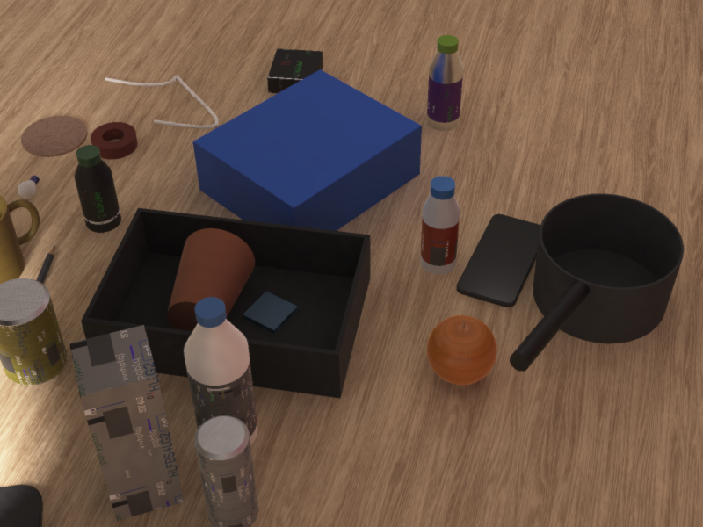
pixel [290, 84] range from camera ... 165 centimetres.
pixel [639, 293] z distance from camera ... 122 centimetres.
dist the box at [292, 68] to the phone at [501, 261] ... 51 centimetres.
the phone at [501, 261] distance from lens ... 137 centimetres.
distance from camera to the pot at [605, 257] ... 138 centimetres.
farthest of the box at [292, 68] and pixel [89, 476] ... The box at [292, 68].
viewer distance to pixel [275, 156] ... 141 centimetres.
